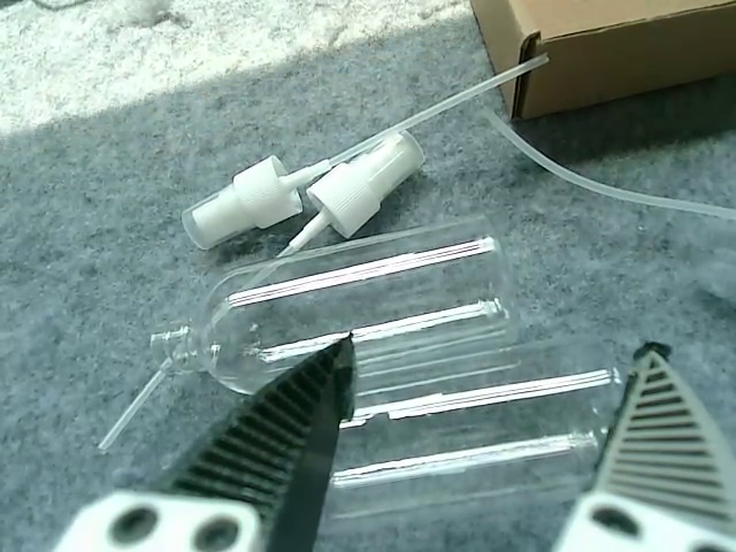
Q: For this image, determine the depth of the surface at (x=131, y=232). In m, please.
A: 0.211m
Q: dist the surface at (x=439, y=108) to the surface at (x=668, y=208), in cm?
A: 9.0cm
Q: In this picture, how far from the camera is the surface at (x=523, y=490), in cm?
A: 15.6cm
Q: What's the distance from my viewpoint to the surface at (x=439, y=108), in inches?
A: 8.1in
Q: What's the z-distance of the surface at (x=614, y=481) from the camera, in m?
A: 0.083m
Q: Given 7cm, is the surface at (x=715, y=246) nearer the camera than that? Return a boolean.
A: False
